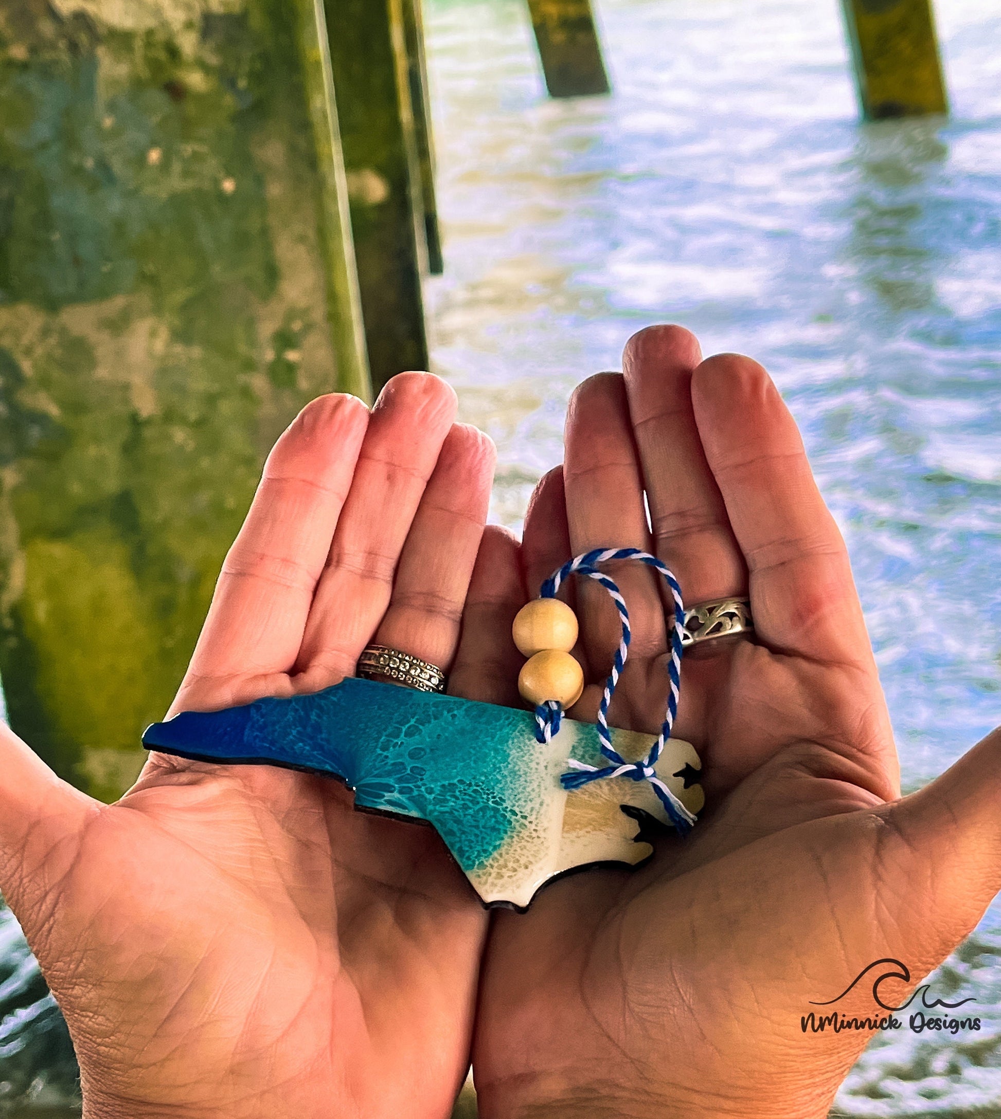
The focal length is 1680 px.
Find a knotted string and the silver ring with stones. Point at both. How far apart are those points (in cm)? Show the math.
Knotted string: pixel (555, 710), depth ≈ 36.3 cm
Silver ring with stones: pixel (400, 669), depth ≈ 38.2 cm
Offset in the image plane ≈ 3.6 cm
Depth offset = 38.2 - 36.3 = 1.9 cm
Distance = √(offset in the image plane² + depth offset²) = √(3.6² + 1.9²) = 4.1 cm
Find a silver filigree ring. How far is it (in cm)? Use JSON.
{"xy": [717, 620], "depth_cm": 36.4}
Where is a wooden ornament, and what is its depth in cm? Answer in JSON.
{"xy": [456, 772], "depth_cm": 35.8}
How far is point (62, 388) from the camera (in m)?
0.428
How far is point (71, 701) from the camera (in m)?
0.447
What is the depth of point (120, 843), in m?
0.314
